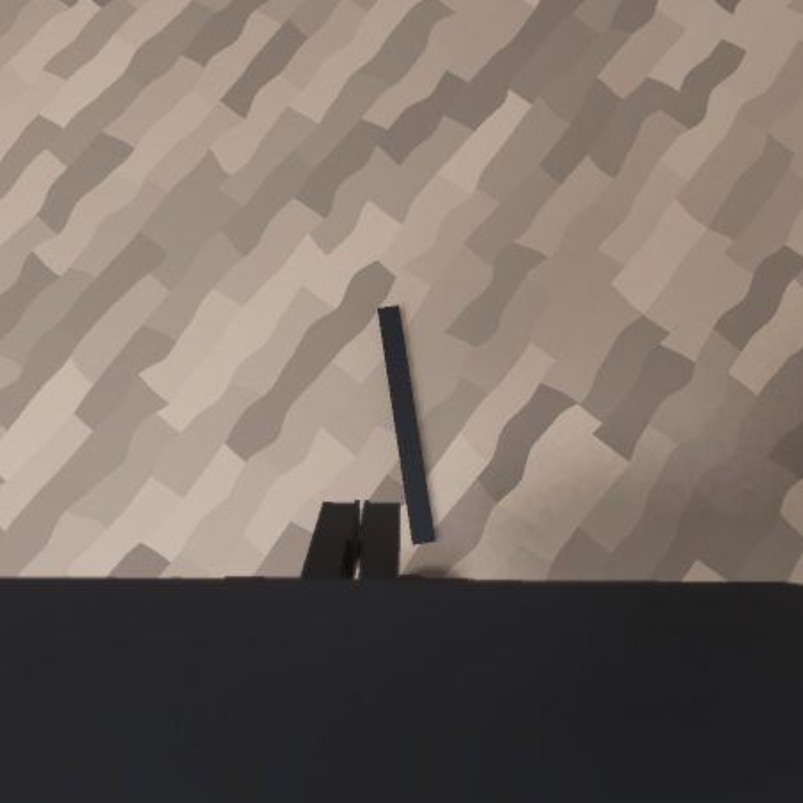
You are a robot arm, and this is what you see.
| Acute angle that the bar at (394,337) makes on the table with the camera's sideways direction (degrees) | 82 |
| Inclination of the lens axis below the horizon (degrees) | 76 |
